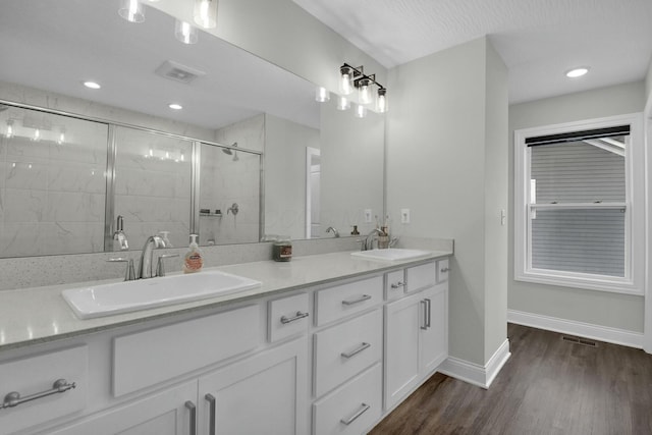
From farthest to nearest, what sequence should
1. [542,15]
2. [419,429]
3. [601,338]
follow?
[601,338], [542,15], [419,429]

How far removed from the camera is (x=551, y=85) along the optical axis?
310 centimetres

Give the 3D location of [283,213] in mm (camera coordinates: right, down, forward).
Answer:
(-255, -25, 1976)

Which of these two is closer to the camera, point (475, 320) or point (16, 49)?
point (16, 49)

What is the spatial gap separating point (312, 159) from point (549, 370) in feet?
7.70

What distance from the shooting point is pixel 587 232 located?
3.29m

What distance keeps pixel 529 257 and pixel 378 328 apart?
2725mm

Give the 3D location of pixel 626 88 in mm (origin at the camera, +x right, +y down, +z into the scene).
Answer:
(2763, -1191, 3018)

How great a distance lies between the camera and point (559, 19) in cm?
211

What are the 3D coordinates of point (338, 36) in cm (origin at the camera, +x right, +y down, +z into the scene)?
(9, -127, 229)

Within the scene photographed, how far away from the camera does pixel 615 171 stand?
3.13 meters

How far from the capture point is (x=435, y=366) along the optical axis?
220 cm

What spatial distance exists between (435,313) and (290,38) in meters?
1.97

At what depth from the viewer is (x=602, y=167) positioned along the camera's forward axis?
126 inches

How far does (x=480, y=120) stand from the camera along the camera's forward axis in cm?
227

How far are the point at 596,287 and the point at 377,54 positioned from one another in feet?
9.78

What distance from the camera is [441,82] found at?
247 centimetres

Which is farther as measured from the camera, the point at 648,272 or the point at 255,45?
the point at 648,272

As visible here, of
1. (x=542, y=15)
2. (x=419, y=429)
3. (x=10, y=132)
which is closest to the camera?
(x=10, y=132)

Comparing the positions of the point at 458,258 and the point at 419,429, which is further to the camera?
the point at 458,258

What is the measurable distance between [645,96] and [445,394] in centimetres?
311

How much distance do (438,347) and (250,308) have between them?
1.64 meters

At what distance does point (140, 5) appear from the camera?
1311 mm
